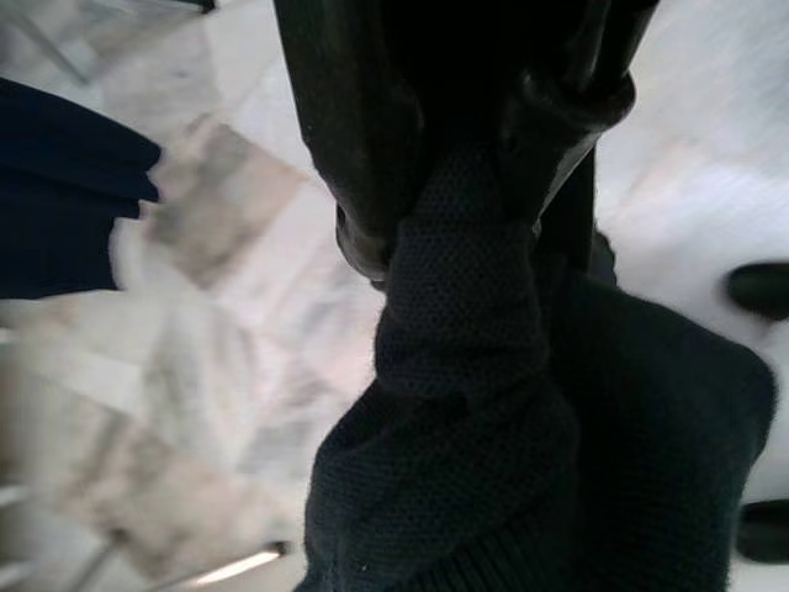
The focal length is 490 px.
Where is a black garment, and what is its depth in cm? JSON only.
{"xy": [80, 148], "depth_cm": 77.5}
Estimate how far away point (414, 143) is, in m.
0.057
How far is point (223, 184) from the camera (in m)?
0.938
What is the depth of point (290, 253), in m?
0.883
